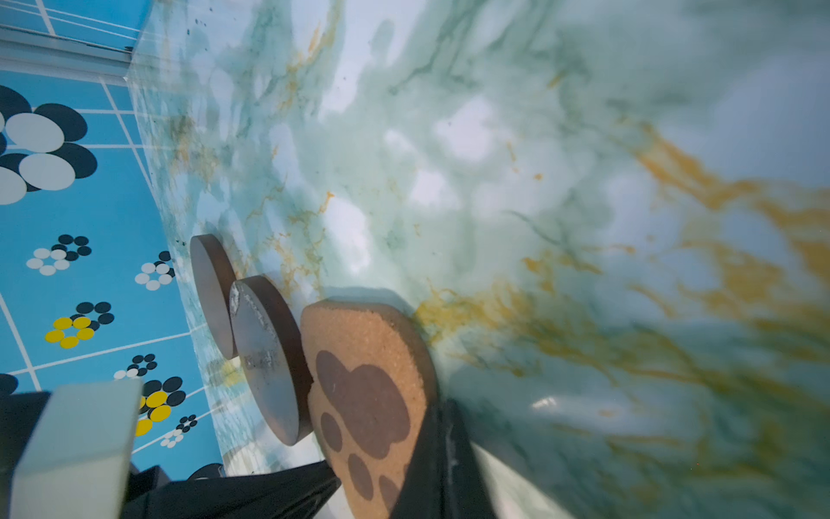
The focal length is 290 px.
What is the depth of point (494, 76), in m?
0.065
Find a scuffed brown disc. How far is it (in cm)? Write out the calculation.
Pixel: (214, 276)
Edges: (204, 235), (233, 357)
Size in pixels = √((233 - 204)² + (357 - 235)²) = 125 px
Real size ≈ 10.1 cm
Distance from the camera = focal length · real size / size in pixels = 290 · 10.1 / 125 = 23.4 cm
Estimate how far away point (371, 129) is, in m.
0.094
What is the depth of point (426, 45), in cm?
7.5
